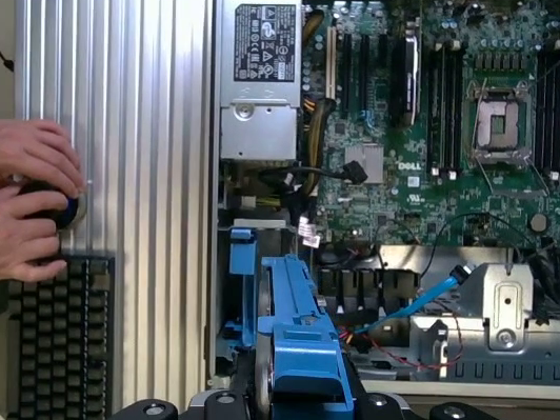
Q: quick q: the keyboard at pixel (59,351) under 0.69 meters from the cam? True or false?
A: True.
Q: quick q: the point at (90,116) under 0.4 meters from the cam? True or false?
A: False.
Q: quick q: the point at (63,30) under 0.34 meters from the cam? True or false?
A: False.
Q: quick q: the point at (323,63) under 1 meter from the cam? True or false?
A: True.
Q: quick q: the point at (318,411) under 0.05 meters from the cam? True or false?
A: False.
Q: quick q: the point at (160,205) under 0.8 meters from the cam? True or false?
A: True.
